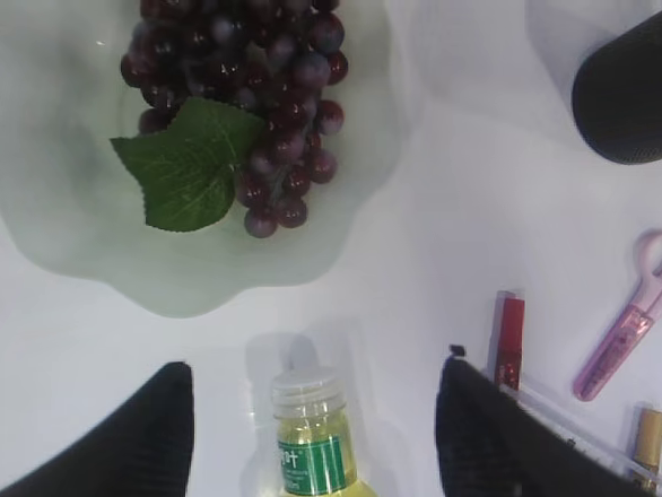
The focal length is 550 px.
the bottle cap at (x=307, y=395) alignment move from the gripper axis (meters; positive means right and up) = -0.002, -0.109
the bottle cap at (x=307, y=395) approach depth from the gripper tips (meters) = 0.154
